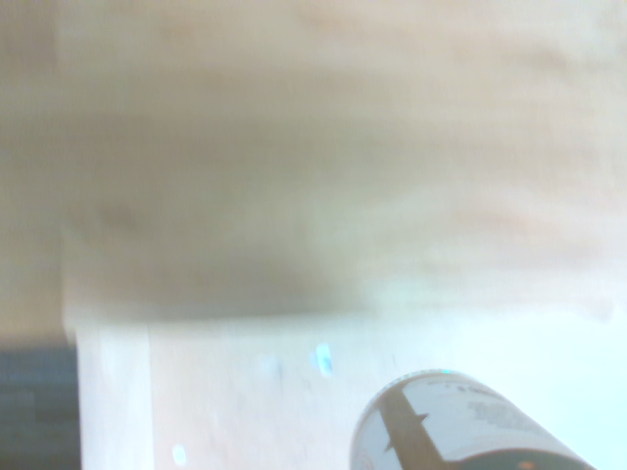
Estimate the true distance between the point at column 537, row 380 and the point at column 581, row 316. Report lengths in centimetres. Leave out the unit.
5.0
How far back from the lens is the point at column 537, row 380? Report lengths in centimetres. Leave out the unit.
39.3
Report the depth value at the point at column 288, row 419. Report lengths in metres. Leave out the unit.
0.394
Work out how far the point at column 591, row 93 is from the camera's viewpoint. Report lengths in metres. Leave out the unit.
0.384
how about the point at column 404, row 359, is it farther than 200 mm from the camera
Yes.
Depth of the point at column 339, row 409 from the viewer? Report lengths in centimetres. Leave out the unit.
39.4
